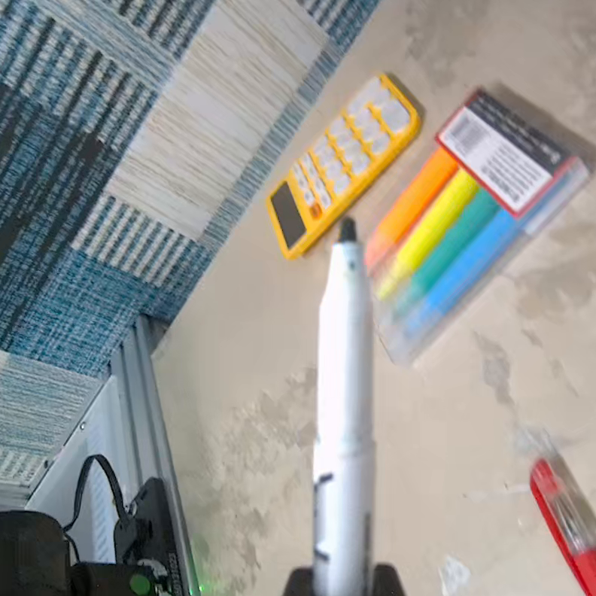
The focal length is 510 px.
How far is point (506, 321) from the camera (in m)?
0.26
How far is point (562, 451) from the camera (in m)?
0.22
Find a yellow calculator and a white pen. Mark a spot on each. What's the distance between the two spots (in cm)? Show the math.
Yellow calculator: pixel (376, 126), depth: about 37.9 cm
White pen: pixel (346, 311), depth: about 7.7 cm
Gap across the image: about 13.3 cm
Depth gap = 37.9 - 7.7 = 30.2 cm
Straight-line distance = sqrt(gap across the image^2 + depth gap^2) = sqrt(13.3^2 + 30.2^2) = 33.0 cm
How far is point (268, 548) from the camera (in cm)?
33.1
